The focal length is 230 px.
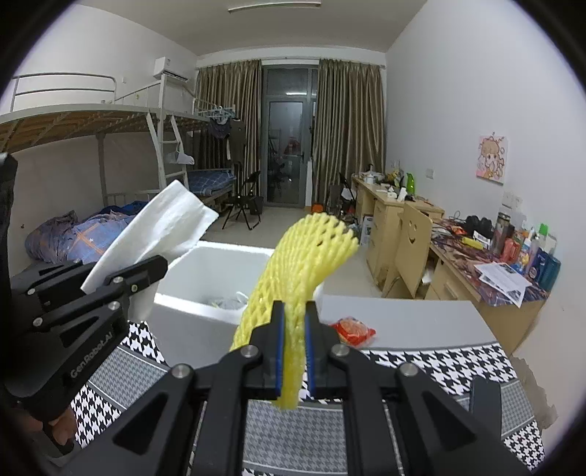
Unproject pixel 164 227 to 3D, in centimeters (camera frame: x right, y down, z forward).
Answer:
(-9.7, -1.6, 14.9)

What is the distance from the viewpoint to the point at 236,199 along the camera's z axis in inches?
122.10

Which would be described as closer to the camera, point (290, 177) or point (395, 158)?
point (395, 158)

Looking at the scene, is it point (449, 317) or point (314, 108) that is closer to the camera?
point (449, 317)

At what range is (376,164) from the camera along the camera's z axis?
3.348m

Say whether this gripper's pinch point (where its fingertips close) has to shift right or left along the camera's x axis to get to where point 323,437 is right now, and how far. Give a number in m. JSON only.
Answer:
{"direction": "right", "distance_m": 0.040}

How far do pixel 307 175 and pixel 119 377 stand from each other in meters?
3.824

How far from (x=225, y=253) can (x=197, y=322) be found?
165 millimetres

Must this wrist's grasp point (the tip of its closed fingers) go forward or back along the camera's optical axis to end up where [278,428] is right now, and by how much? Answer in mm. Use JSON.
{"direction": "forward", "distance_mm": 106}

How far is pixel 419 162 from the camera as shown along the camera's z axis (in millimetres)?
2058

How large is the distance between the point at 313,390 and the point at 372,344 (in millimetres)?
377

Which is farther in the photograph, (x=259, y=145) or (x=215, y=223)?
(x=259, y=145)

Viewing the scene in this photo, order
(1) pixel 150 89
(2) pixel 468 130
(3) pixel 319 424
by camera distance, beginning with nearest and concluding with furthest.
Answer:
(3) pixel 319 424 → (2) pixel 468 130 → (1) pixel 150 89

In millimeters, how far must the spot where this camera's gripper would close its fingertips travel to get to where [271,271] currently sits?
31

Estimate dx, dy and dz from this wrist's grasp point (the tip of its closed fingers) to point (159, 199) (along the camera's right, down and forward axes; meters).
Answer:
(-0.106, -0.076, 0.021)

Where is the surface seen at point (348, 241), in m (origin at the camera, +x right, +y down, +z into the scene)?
(0.032, -0.005, 0.128)

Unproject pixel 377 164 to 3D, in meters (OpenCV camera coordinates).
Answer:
(1.389, -1.407, 3.352)

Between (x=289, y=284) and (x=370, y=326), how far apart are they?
376mm

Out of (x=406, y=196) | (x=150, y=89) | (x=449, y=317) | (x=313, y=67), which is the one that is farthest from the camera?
(x=313, y=67)

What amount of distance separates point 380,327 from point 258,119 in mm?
3759

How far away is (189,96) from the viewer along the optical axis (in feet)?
9.898

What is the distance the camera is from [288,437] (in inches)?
8.77

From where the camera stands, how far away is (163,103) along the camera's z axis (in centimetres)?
141.3

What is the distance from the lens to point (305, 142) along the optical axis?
3.529 meters

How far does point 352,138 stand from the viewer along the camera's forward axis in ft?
10.691

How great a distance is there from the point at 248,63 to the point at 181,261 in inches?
162.32

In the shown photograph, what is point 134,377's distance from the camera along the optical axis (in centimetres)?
26.4
